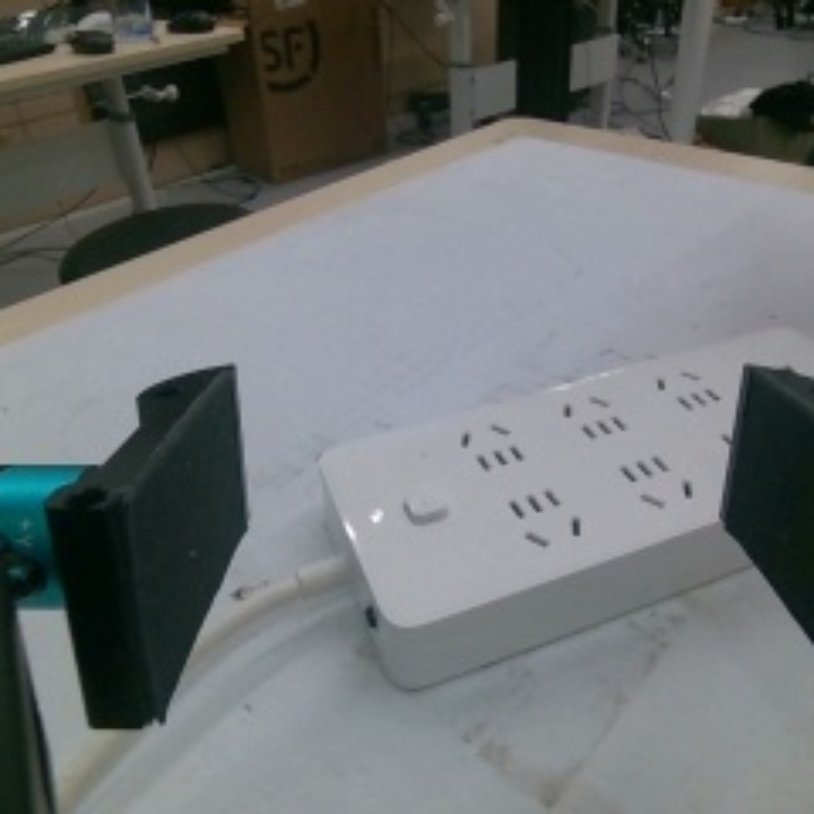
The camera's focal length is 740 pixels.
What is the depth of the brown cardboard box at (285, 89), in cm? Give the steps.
Real size ~ 57.9 cm
Edges: (225, 89), (381, 89)
Size in pixels = 381 - 225 = 156 px
Depth = focal length * real size / size in pixels = 740 * 57.9 / 156 = 274.7 cm
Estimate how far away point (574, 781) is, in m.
0.196
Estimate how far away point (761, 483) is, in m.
0.105
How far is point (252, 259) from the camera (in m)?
0.480
